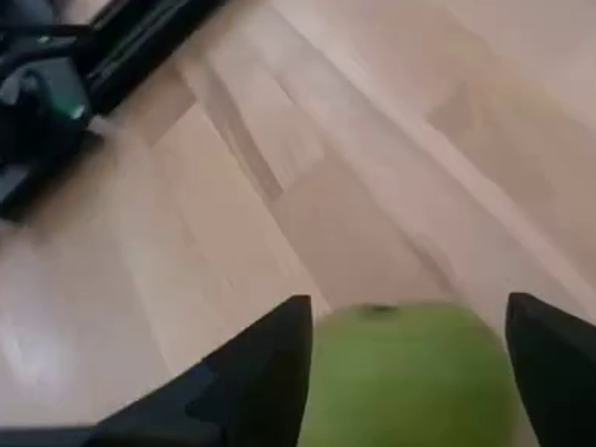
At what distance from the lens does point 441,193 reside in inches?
9.06

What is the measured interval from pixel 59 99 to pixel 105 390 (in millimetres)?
202

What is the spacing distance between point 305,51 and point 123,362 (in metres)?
0.22

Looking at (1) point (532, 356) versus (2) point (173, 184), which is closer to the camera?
(1) point (532, 356)

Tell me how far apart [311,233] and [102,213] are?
0.17 meters

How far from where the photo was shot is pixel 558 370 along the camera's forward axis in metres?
0.08

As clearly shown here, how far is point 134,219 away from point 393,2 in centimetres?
21.4

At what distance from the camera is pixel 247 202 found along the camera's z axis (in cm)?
29.3

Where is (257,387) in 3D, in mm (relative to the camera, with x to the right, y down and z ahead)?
(-5, 22, 67)

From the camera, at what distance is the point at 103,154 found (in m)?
0.38

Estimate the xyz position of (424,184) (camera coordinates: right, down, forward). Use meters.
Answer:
(0.063, -0.019, 0.237)

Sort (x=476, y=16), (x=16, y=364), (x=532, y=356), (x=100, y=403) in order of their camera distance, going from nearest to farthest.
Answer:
(x=532, y=356) → (x=476, y=16) → (x=100, y=403) → (x=16, y=364)

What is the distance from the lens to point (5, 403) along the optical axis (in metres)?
0.35

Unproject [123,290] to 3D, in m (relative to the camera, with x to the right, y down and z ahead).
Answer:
(-0.107, 0.042, 0.322)

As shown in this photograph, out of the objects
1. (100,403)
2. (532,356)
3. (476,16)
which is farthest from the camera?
(100,403)

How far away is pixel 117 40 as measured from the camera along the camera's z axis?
38.4cm

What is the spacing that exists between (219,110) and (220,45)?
0.181 ft

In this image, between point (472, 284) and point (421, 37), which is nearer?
point (472, 284)

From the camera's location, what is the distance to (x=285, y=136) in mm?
295

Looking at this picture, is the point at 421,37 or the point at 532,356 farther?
the point at 421,37

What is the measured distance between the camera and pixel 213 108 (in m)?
0.34

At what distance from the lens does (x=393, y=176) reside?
0.25 metres

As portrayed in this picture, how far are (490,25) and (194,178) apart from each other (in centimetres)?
19.6
